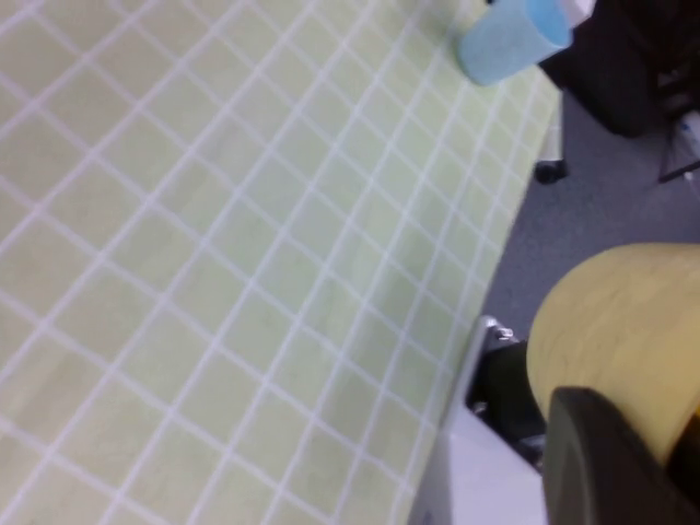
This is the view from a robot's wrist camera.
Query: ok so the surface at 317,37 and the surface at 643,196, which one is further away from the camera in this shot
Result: surface at 643,196
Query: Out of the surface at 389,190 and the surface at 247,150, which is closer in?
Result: surface at 247,150
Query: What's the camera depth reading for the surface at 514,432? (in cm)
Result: 60.3
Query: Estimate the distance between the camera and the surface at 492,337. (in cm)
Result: 65.5
